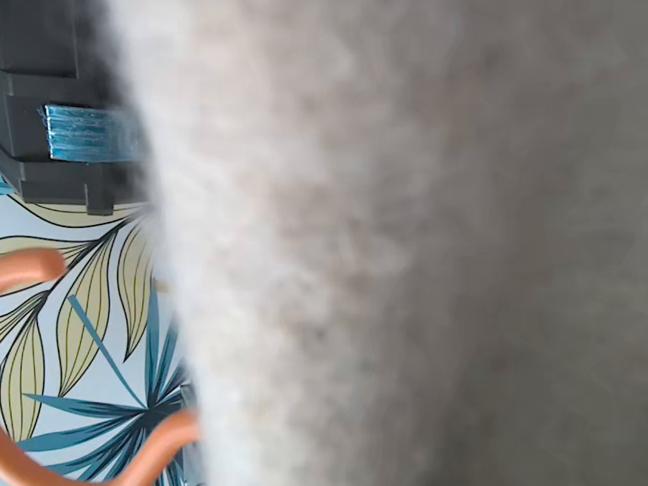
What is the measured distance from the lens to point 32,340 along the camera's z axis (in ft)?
2.099

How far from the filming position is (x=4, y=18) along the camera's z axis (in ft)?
1.258

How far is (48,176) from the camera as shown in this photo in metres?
0.443

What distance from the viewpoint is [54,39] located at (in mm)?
401

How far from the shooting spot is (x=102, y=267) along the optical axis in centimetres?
66.8

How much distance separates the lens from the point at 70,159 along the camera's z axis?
1.451 feet

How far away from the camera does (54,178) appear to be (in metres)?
0.446

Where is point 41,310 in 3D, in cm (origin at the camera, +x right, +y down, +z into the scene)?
(-37.5, 8.6, 64.1)

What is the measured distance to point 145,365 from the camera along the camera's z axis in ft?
2.343

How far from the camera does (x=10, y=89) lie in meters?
0.403
